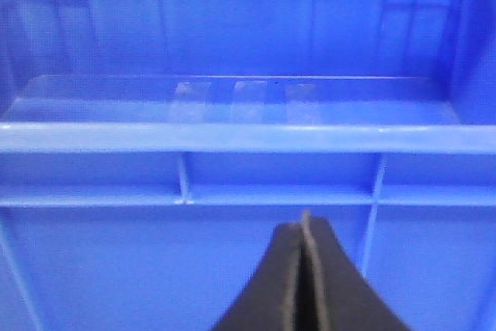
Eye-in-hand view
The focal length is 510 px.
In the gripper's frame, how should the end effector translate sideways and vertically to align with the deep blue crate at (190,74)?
In the gripper's own frame, pointing the fingers straight at the deep blue crate at (190,74) calls for a shift of 0.098 m to the left and 0.057 m down.

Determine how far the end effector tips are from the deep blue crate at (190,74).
The gap between the jaw tips and the deep blue crate at (190,74) is about 0.383 m.

